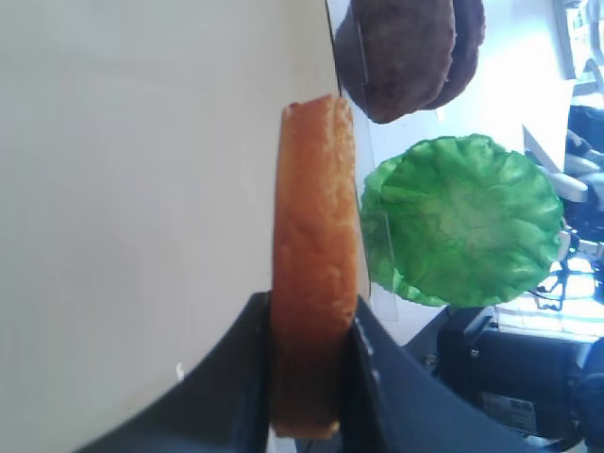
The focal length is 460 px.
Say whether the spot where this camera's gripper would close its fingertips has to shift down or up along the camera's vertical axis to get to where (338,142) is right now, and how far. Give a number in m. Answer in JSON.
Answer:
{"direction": "up", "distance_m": 0.043}

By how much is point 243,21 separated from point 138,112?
0.277 ft

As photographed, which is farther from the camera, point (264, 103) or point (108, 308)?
point (264, 103)

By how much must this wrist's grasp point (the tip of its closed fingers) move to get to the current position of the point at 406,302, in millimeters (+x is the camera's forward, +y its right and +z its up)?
(259, 83, -51)

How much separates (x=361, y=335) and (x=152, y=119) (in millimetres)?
159

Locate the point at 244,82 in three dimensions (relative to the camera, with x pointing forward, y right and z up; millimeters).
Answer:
(252, -32, 67)

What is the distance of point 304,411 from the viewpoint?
0.100 m

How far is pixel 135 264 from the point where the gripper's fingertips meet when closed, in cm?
11.3

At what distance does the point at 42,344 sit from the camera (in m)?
0.177

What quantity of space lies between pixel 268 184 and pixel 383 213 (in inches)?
3.60

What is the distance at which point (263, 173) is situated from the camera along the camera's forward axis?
0.262 meters

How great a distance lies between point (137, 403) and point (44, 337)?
5.2cm

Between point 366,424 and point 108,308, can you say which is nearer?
point 366,424

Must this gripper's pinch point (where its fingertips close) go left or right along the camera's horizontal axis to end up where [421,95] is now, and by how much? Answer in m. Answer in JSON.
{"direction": "right", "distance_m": 0.066}

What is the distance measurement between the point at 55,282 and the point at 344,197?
13.7cm

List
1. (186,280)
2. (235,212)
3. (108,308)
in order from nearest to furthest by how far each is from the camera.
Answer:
(108,308) < (186,280) < (235,212)

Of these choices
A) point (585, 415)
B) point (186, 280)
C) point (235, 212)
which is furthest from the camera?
point (585, 415)

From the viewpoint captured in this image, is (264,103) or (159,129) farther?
(264,103)

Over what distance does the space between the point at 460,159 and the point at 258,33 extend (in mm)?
145

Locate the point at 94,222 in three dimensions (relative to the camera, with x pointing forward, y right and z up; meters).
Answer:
(0.192, -0.086, -0.007)

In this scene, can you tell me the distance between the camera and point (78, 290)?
0.187 m

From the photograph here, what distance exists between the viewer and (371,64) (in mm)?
287

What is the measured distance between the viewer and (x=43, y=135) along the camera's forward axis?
0.180 meters

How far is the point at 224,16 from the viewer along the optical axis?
0.794 feet

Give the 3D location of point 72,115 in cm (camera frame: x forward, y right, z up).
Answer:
(18.7, -9.3, 3.6)

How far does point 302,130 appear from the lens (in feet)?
0.357

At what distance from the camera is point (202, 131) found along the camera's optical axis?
0.232 m
